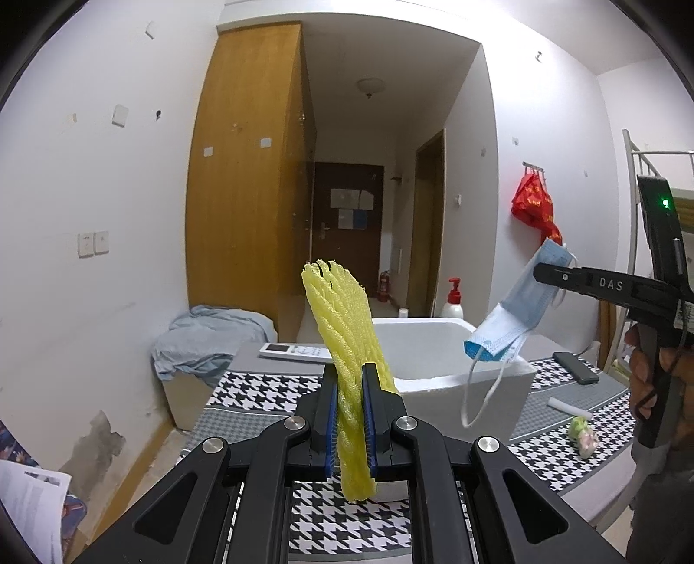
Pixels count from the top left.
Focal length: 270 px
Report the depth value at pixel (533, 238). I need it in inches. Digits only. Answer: 55.2
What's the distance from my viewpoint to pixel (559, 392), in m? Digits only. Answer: 0.416
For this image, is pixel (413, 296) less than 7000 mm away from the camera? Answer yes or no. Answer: yes
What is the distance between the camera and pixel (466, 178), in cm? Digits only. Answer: 168.0
